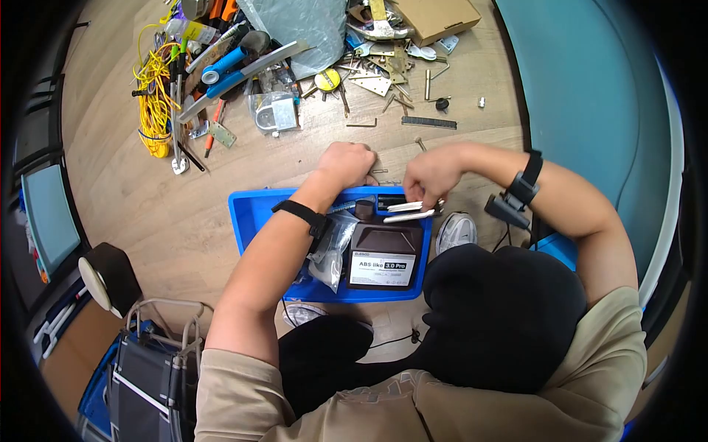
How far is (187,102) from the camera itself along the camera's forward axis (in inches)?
14.60

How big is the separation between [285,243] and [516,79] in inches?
25.78

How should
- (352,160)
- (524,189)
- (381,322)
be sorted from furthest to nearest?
1. (381,322)
2. (352,160)
3. (524,189)

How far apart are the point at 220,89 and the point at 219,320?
429 mm

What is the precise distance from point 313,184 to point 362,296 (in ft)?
1.11

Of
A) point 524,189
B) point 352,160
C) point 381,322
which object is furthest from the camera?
point 381,322

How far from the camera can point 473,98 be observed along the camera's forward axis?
1.365ft

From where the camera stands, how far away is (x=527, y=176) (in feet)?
0.71

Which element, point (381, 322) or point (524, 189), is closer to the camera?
point (524, 189)

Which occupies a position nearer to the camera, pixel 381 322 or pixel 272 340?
pixel 272 340

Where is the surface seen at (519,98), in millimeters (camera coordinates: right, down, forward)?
(433, -319, 394)

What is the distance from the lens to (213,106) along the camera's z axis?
0.43 meters

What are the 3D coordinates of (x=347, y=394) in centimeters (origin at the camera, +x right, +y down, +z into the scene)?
(-0.4, 21.3, 22.3)

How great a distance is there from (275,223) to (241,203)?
24.1cm

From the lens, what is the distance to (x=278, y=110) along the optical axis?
415 millimetres

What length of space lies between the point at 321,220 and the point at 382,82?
31.7 cm

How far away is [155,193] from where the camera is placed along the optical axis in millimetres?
527

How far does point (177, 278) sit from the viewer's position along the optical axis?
648 millimetres

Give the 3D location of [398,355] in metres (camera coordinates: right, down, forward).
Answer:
(0.187, 0.522, 0.769)

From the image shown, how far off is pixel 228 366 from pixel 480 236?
63.3 cm

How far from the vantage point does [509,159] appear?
9.07 inches

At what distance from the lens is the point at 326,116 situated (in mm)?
451
